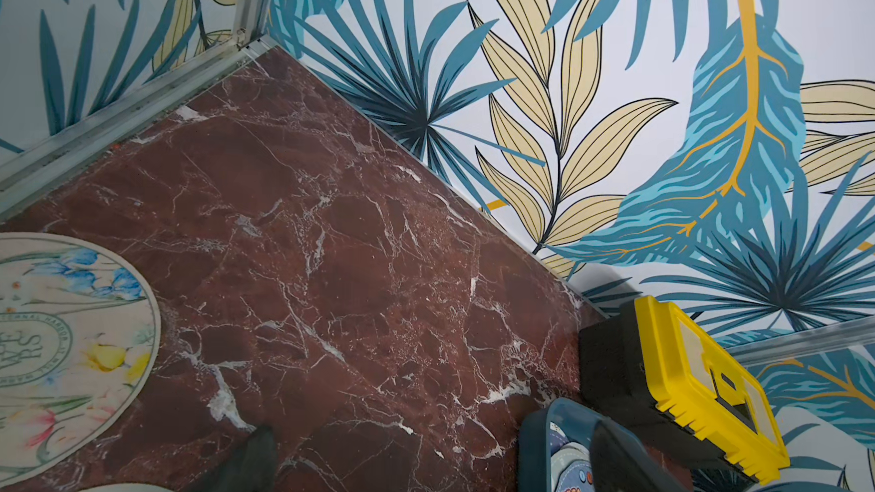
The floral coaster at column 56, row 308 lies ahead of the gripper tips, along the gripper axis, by 16 centimetres.
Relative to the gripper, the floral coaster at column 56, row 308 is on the left.
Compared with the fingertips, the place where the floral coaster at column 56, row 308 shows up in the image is higher.
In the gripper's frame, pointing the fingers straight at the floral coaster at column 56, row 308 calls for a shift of 31 centimetres left and 8 centimetres down.
